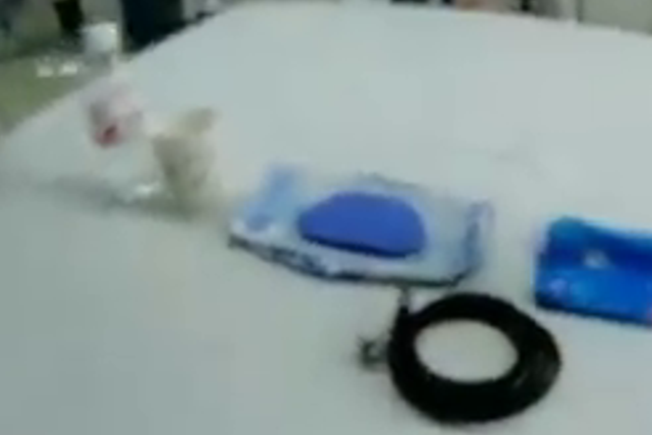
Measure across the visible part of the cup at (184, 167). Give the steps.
Real size ≈ 9.7 cm
Edges: (184, 112), (184, 213)
Size in the image = 213 − 112 = 101 px
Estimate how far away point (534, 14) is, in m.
2.570
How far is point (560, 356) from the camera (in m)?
0.341
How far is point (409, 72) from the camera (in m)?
0.775
